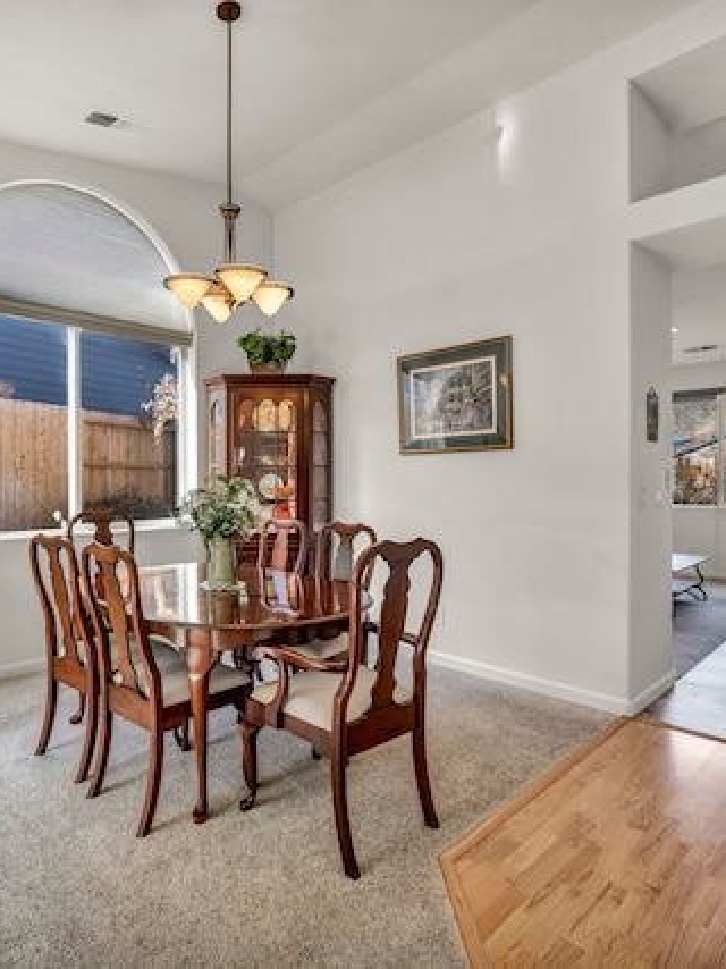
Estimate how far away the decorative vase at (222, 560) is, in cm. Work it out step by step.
Edge pixels: (222, 538), (222, 590)
Actual size ≈ 21.9 cm
Size in the image = 590 - 538 = 52 px
Focal length ≈ 650 px
Distance = focal length * actual size / size in the image = 650 * 21.9 / 52 = 273.7 cm
